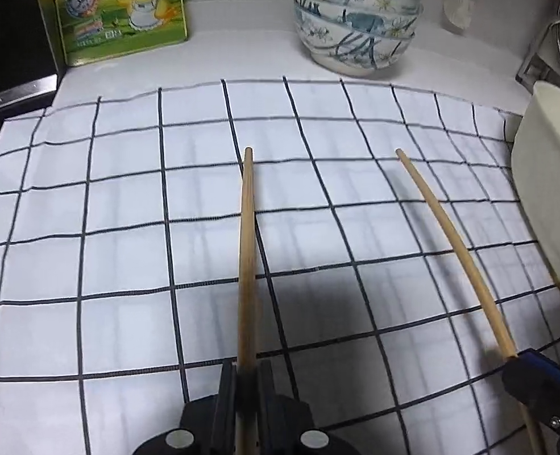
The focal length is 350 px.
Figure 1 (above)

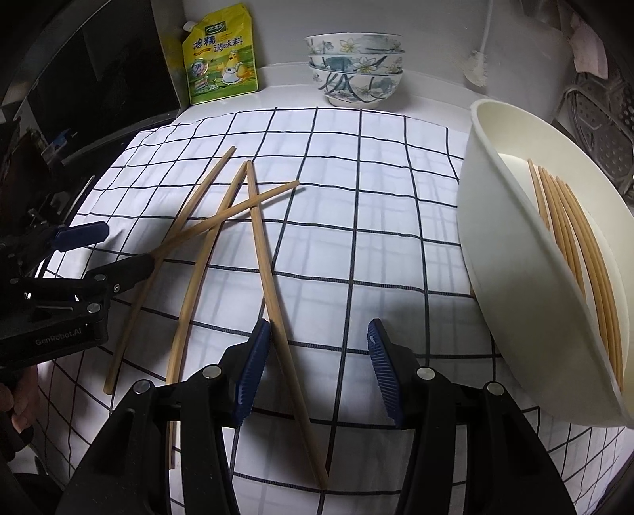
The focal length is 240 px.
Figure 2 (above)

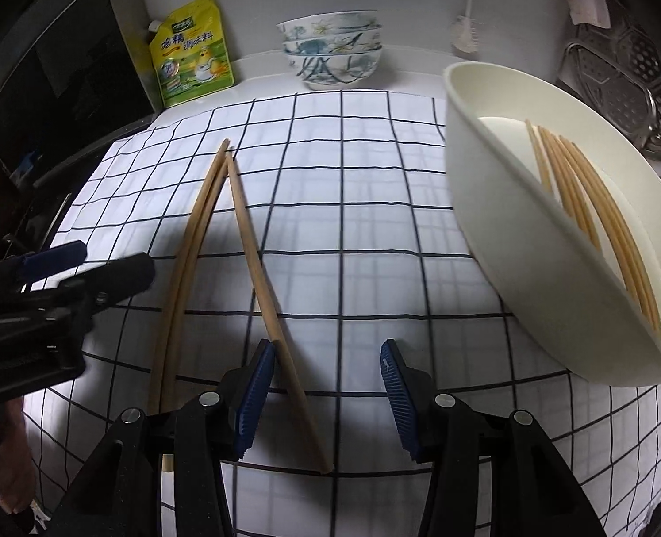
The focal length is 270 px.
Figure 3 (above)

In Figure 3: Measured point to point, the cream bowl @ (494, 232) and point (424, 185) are 87 mm apart.
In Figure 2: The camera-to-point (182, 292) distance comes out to 137 mm.
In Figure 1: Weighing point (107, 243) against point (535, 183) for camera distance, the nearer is point (107, 243).
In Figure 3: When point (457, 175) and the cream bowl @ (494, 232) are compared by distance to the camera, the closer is the cream bowl @ (494, 232).
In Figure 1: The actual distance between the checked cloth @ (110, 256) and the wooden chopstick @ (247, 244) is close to 70 mm.
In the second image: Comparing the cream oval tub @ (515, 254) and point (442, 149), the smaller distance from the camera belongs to the cream oval tub @ (515, 254).
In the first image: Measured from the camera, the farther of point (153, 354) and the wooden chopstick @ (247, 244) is the wooden chopstick @ (247, 244).
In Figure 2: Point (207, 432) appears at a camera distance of 49 mm.
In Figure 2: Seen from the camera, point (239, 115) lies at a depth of 226 mm.
